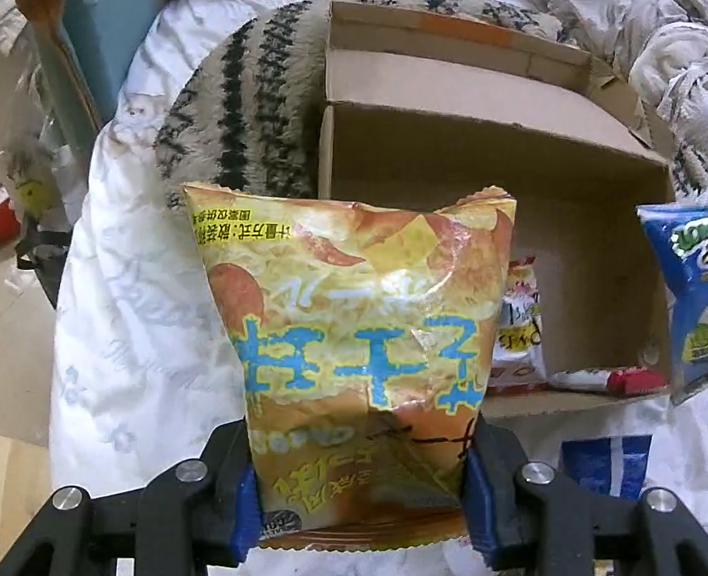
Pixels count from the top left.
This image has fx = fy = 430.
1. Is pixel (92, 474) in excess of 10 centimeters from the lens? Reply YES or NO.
YES
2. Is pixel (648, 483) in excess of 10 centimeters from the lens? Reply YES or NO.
YES
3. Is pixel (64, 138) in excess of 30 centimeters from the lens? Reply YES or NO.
YES
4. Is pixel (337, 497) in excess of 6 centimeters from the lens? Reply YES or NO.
YES
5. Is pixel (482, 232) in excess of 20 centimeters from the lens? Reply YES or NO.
NO
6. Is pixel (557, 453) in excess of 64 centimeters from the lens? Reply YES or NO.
NO
